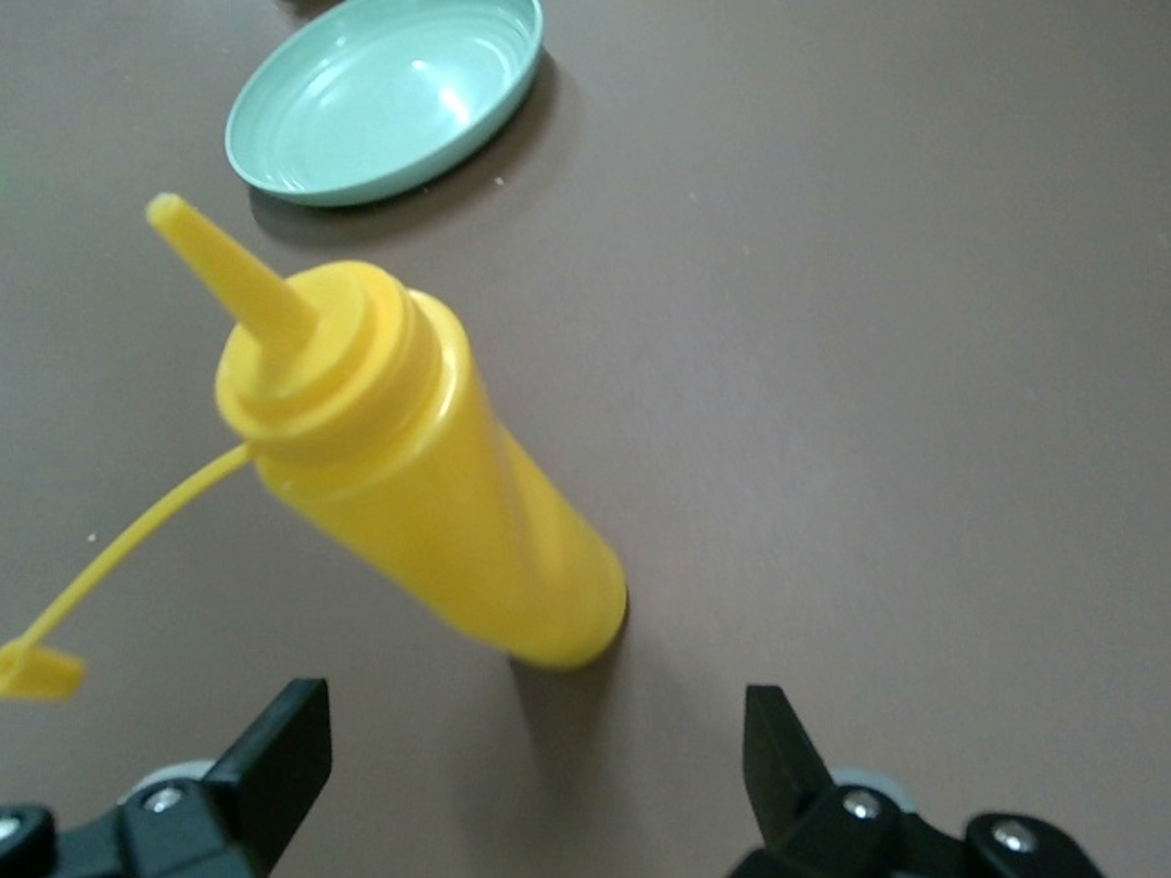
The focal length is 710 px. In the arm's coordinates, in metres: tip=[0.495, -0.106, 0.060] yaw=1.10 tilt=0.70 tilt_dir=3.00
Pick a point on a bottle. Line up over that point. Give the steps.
Bottle: pixel (352, 394)
Where the gripper would land: (607, 736)
Offset right in the picture ≈ -0.002 m
Offset up in the picture ≈ 0.030 m
Picture right, in the arm's axes = (cos(yaw), sin(yaw)) = (cos(1.10), sin(1.10)) = (0.454, 0.891)
Picture up, in the arm's axes = (-sin(yaw), cos(yaw)) = (-0.891, 0.454)
Move = offset right × picture right + offset up × picture up = -0.002 × (0.454, 0.891) + 0.030 × (-0.891, 0.454) = (-0.028, 0.012) m
New position = tip + move = (0.495, -0.106) + (-0.028, 0.012) = (0.467, -0.094) m
Length of the move = √((-0.028)² + 0.012²) = 0.030 m
Lined up to begin with (within 0.02 m)? 0.030 ≥ 0.02, so no
